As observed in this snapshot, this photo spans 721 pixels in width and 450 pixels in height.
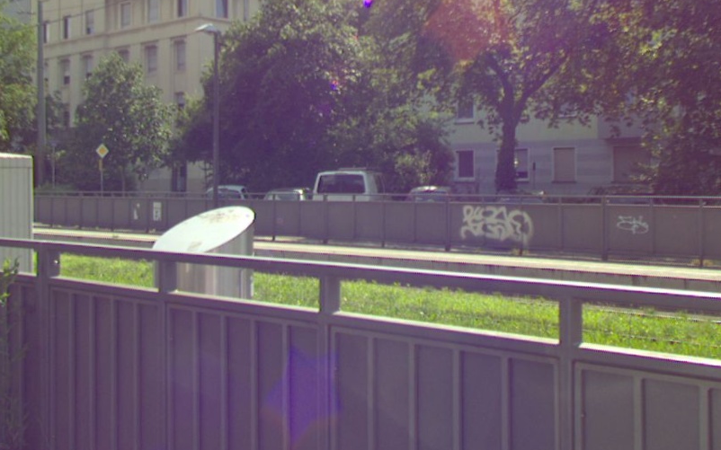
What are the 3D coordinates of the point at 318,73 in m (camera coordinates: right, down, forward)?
(-1.61, -5.52, 33.28)

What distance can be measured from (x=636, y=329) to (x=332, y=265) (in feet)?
19.9

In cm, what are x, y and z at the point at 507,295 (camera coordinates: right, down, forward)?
(189, 89, 1198)

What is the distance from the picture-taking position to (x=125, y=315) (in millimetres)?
9513

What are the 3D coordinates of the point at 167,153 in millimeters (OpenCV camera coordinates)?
(-8123, -2942, 36961)

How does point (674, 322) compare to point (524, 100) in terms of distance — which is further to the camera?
point (524, 100)

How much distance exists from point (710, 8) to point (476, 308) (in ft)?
49.7

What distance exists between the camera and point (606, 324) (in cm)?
939

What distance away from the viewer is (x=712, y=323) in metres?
9.31

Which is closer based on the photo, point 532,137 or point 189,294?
point 189,294

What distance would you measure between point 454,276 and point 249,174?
2599cm

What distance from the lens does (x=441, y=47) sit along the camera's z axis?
90.5 ft

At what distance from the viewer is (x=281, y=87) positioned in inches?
1377

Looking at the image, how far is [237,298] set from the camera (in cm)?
1081

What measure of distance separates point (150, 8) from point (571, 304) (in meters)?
55.5

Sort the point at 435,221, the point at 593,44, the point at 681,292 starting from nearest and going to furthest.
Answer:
the point at 681,292 → the point at 435,221 → the point at 593,44

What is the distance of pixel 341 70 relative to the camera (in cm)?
3291

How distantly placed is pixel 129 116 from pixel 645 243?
2767cm

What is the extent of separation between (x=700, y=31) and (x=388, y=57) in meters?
10.2

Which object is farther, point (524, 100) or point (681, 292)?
point (524, 100)

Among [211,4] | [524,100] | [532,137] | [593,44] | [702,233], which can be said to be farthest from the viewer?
[211,4]

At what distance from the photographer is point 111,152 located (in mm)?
34310

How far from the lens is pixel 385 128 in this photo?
112 feet
